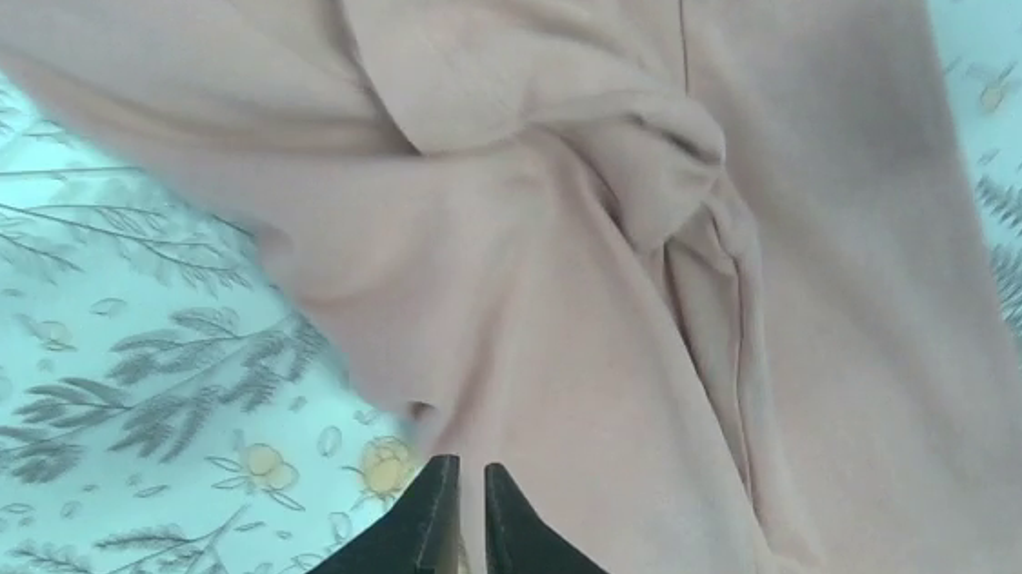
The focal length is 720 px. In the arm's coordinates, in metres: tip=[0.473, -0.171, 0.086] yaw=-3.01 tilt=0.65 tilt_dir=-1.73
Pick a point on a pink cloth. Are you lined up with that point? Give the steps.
Pink cloth: pixel (622, 218)
Where the gripper would land if it went straight down: (430, 407)
Offset right in the picture ≈ 0.051 m
Offset up in the picture ≈ 0.051 m
Picture right, in the arm's axes = (cos(yaw), sin(yaw)) = (cos(-3.01), sin(-3.01)) = (-0.991, -0.131)
Picture up, in the arm's axes = (-sin(yaw), cos(yaw)) = (0.131, -0.991)
Move = offset right · picture right + offset up · picture up = 0.051 · (-0.991, -0.131) + 0.051 · (0.131, -0.991) = (-0.044, -0.057) m
New position = tip + move = (0.473, -0.171) + (-0.044, -0.057) = (0.429, -0.228) m
Length of the move = √((-0.044)² + (-0.057)²) = 0.072 m
Lined up (within 0.02 m)? 0.072 ≥ 0.02, so no
